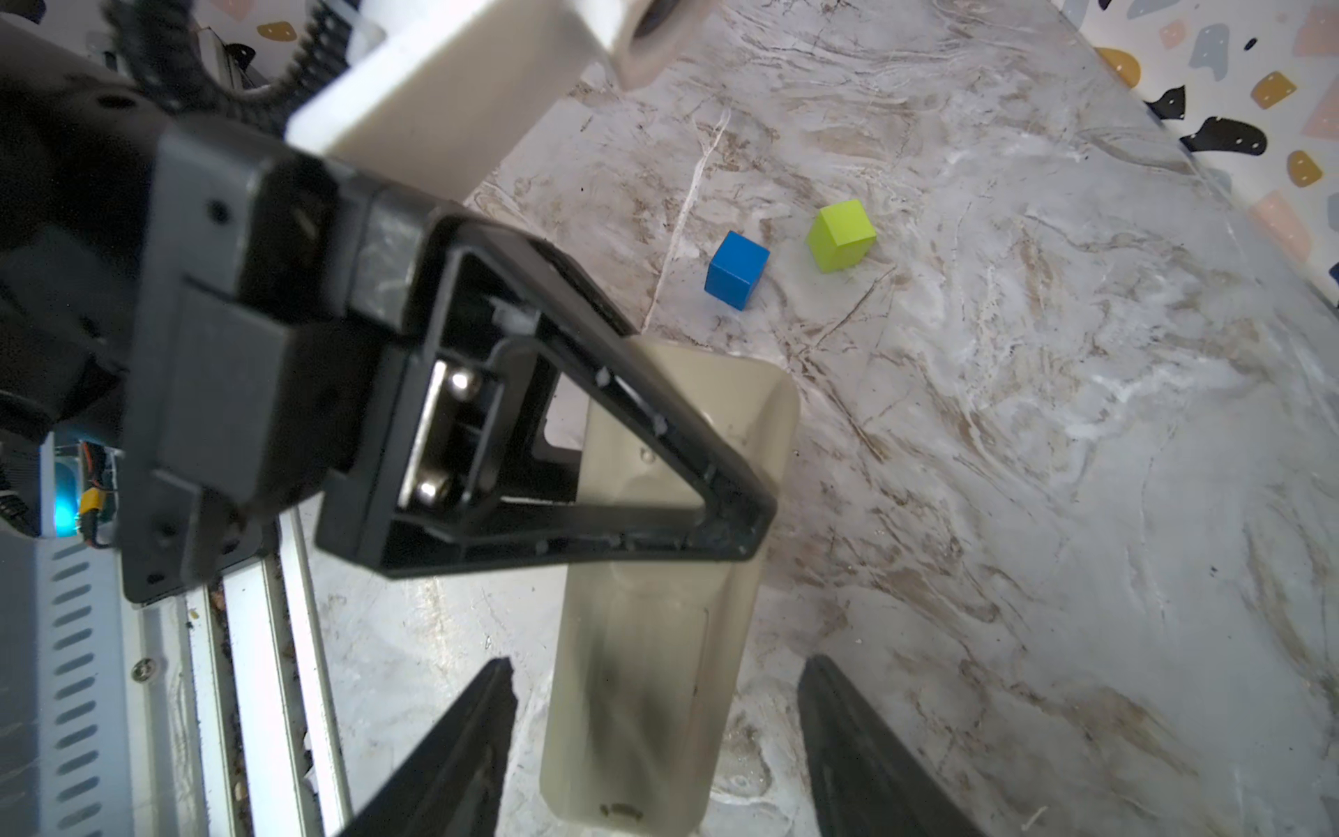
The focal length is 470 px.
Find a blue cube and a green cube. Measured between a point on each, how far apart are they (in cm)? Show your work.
Blue cube: pixel (741, 257), depth ≈ 30.1 cm
Green cube: pixel (839, 239), depth ≈ 31.0 cm
Difference in the image plane ≈ 6.7 cm
Depth difference = 31.0 − 30.1 = 0.9 cm
Straight-line distance = √(difference in the image plane² + depth difference²) = √(6.7² + 0.9²) = 6.8 cm
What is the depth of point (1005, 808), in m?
0.238
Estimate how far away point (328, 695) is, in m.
0.243
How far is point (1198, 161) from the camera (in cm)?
41.3
